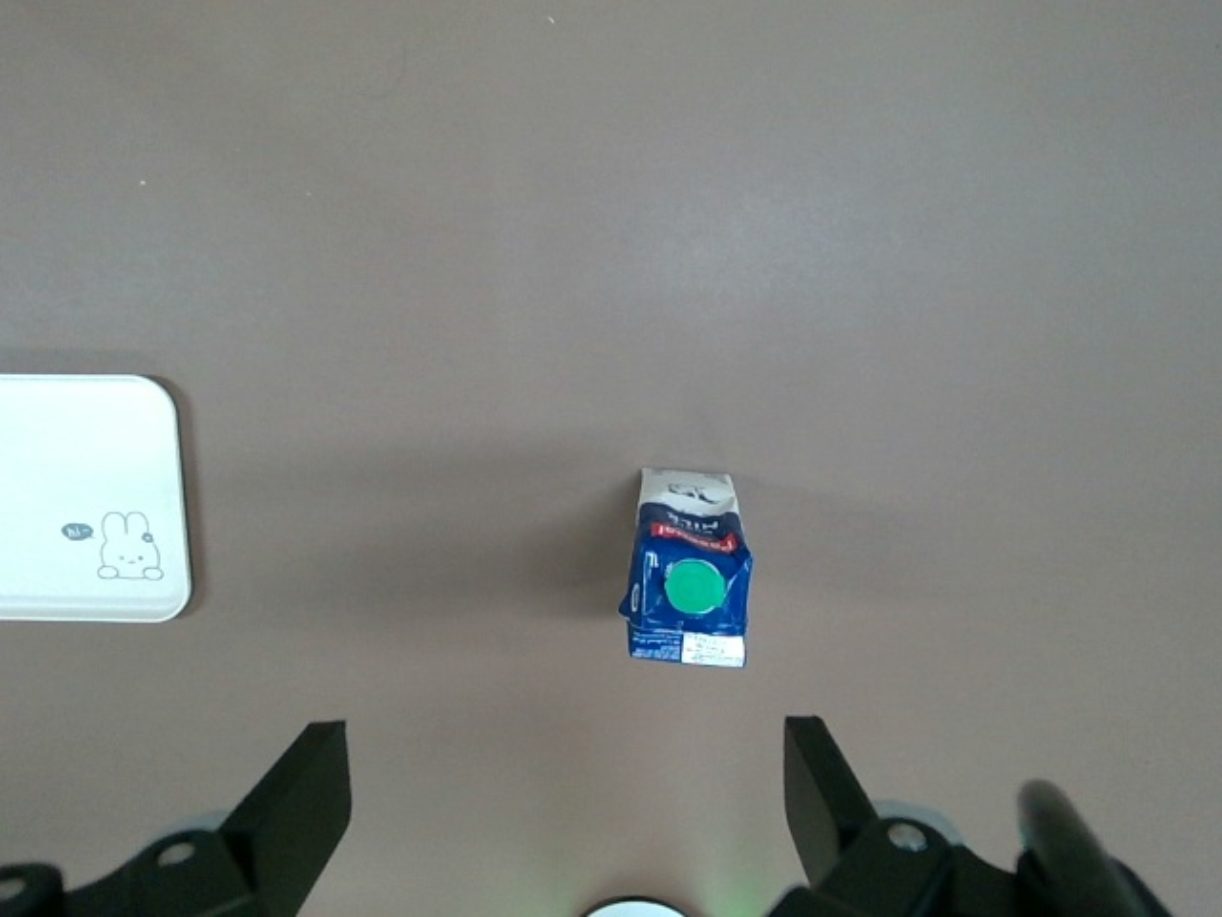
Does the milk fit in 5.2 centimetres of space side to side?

no

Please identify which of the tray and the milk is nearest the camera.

the milk

